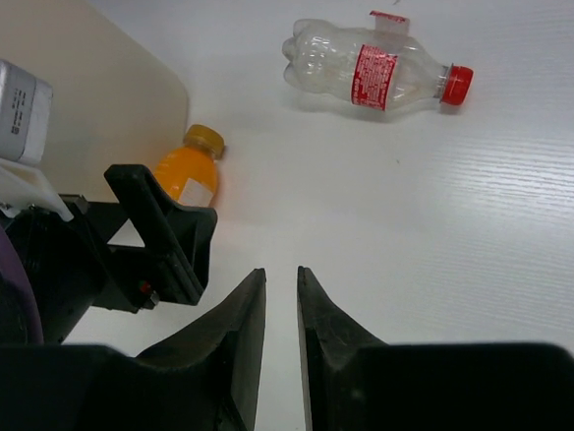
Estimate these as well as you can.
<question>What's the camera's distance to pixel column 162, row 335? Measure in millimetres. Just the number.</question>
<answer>428</answer>
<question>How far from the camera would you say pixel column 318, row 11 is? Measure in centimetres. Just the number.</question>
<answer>40.4</answer>
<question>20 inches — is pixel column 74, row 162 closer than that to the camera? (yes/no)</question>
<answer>Yes.</answer>
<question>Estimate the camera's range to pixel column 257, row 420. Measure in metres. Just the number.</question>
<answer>0.366</answer>
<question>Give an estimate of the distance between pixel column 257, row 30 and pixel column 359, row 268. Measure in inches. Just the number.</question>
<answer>11.2</answer>
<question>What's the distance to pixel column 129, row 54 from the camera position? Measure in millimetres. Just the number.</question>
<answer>373</answer>
